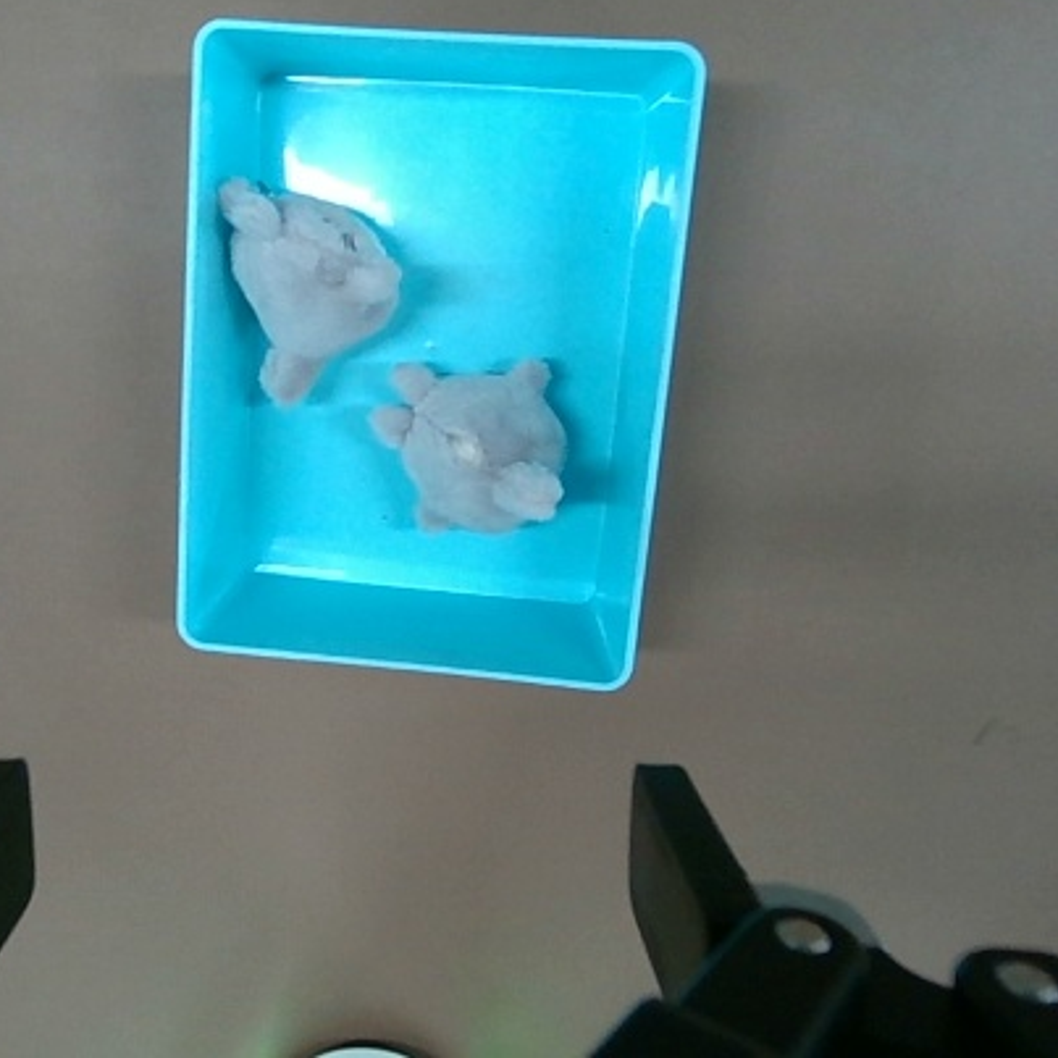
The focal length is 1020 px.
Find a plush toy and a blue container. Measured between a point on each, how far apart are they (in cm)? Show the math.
Plush toy: at (318, 276), depth ≈ 52.4 cm
Blue container: at (518, 166), depth ≈ 58.3 cm
Offset in the image plane ≈ 13.2 cm
Depth offset = 58.3 − 52.4 = 5.9 cm
Distance = √(offset in the image plane² + depth offset²) = √(13.2² + 5.9²) = 14.5 cm
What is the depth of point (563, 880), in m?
0.671
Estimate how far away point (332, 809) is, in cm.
67.5
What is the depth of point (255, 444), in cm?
63.0
